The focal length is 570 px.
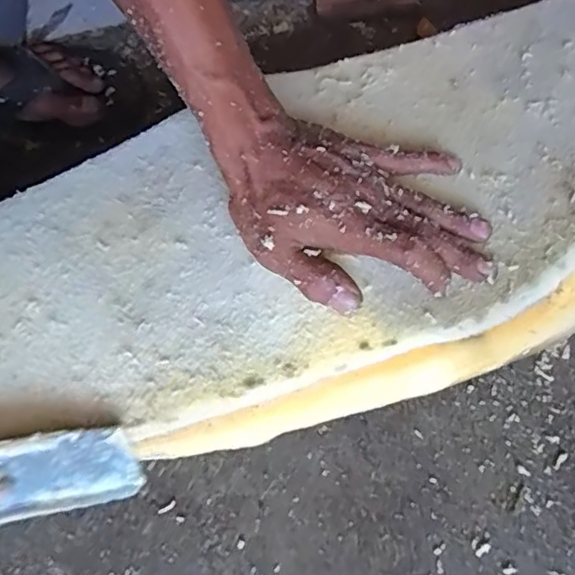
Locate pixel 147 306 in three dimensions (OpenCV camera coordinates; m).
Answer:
(-0.085, 0.009, 0.371)

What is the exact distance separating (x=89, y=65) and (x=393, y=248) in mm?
440

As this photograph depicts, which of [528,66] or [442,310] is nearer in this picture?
[442,310]

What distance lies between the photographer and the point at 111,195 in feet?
1.334

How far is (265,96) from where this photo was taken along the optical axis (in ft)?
1.170

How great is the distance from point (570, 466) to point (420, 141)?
10.41 inches

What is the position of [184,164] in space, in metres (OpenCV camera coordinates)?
(-0.070, -0.087, 0.399)

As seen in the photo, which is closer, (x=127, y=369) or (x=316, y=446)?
(x=127, y=369)

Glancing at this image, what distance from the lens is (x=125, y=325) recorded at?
0.370 metres

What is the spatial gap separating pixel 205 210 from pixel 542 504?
1.042ft

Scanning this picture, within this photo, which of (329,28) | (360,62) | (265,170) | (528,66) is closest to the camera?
(265,170)

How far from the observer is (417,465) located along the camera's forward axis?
0.435 metres

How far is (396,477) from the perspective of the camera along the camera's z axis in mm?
436

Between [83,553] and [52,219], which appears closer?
[52,219]

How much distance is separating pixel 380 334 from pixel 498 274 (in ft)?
0.293

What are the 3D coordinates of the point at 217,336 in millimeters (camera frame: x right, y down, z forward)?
(-41, 27, 358)

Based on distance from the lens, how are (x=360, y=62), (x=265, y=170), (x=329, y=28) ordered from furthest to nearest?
1. (x=329, y=28)
2. (x=360, y=62)
3. (x=265, y=170)

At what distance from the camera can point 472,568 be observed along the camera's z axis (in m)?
0.408

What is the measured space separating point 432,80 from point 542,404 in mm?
267

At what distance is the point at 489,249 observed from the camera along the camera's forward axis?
1.201ft

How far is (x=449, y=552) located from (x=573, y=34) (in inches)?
15.35

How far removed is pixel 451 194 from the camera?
15.09 inches

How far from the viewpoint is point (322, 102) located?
0.423 m
